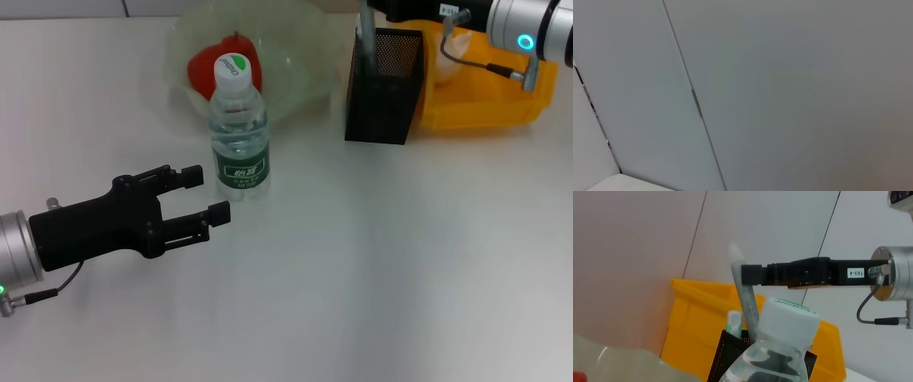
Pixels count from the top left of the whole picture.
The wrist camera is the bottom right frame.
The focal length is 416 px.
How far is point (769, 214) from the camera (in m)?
0.696
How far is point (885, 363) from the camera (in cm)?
86.7
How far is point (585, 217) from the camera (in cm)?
41.1
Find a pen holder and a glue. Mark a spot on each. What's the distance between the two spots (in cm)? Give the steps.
Pen holder: at (727, 353), depth ≈ 40.2 cm
Glue: at (734, 322), depth ≈ 40.5 cm
Offset across the image ≈ 3.1 cm
Depth offset = 40.5 − 40.2 = 0.3 cm
Distance = √(offset across the image² + depth offset²) = √(3.1² + 0.3²) = 3.1 cm
